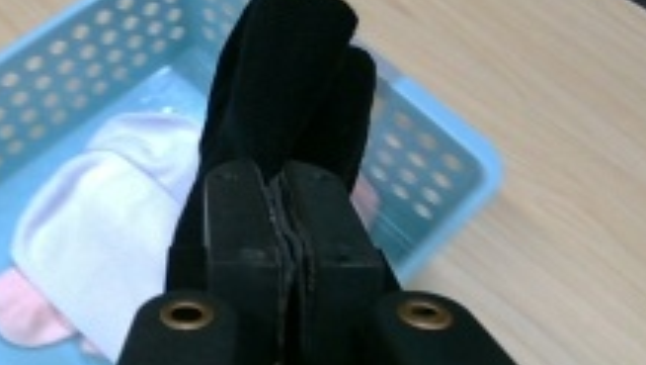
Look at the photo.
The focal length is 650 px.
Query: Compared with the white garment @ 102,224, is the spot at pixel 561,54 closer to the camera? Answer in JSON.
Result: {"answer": false}
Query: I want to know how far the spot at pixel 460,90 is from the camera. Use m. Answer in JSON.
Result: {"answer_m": 0.414}
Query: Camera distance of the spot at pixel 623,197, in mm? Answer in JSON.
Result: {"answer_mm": 391}
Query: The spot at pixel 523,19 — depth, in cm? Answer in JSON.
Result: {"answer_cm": 44.6}
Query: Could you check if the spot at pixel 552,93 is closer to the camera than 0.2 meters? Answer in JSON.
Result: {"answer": false}
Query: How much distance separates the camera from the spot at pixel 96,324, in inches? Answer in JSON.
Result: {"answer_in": 11.9}
